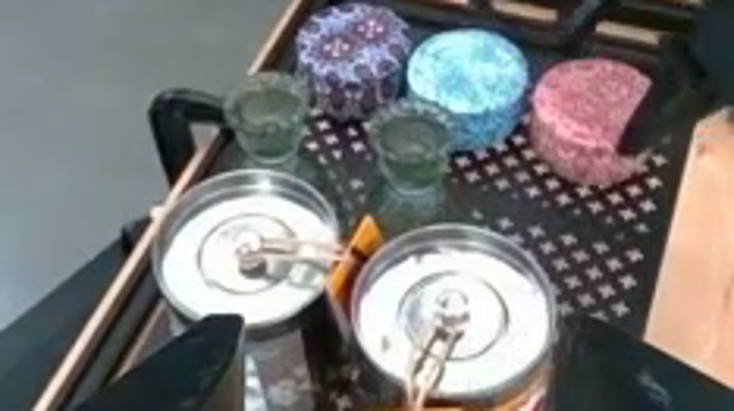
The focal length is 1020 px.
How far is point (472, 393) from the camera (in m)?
0.35
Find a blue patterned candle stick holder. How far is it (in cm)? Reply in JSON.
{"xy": [465, 67], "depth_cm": 52.8}
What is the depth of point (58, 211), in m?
1.80
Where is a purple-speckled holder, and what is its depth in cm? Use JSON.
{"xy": [352, 45], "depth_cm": 54.4}
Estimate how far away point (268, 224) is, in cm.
40.8
